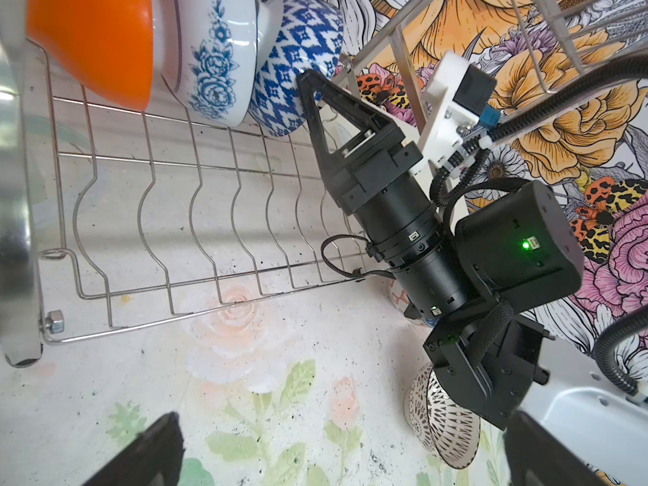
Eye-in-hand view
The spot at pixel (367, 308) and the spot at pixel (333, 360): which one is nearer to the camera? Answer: The spot at pixel (333, 360).
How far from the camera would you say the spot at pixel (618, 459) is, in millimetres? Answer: 209 millimetres.
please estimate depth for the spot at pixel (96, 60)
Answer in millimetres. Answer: 191 millimetres.
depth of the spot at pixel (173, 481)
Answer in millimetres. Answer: 92 millimetres.
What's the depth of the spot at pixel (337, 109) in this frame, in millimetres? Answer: 263 millimetres.
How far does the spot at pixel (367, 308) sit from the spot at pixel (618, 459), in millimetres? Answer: 261 millimetres.
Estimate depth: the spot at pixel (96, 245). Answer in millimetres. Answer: 253 millimetres.
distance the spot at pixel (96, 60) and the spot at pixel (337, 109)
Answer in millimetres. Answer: 154 millimetres.
